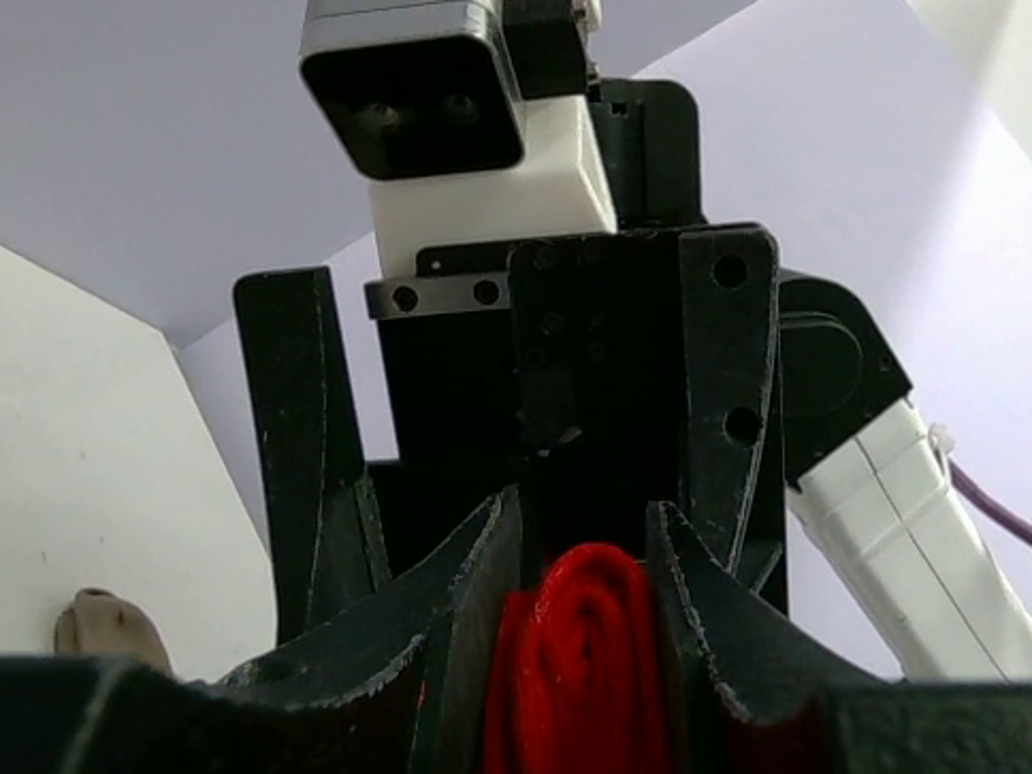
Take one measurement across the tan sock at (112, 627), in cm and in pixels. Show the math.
True size ≈ 6.3 cm
Endpoints: (60, 618), (159, 635)
Apparent size = √((159 − 60)² + (635 − 618)²) = 100 px
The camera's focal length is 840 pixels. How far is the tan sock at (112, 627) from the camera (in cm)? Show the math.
Distance from the camera = focal length × true size ÷ apparent size = 840 × 6.3 ÷ 100 = 52.9 cm
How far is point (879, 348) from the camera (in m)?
0.29
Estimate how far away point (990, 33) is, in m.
0.93
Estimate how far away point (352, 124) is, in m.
0.18
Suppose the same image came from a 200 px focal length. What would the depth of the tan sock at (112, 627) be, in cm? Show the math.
Distance from the camera = focal length × true size ÷ apparent size = 200 × 6.3 ÷ 100 = 12.6 cm
